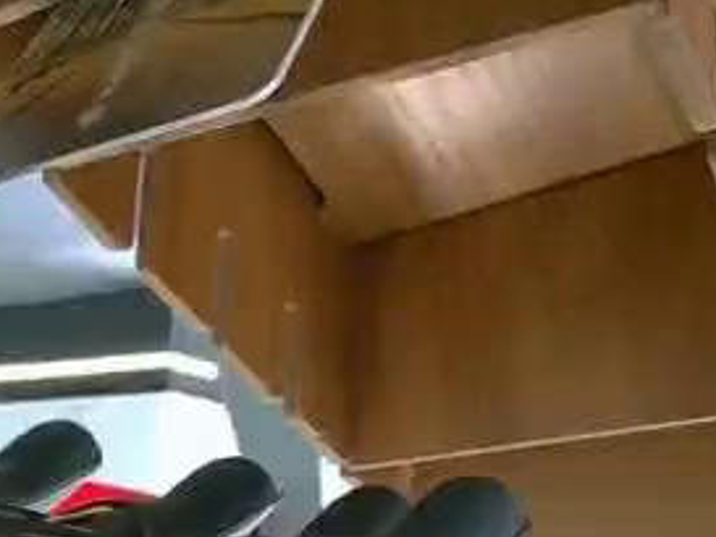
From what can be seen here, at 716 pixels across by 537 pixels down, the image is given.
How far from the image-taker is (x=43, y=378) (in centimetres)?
346.9

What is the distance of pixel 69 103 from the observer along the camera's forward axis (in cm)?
13.2

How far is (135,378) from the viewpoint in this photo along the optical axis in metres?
3.415

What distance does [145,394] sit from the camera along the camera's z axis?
344.2 centimetres
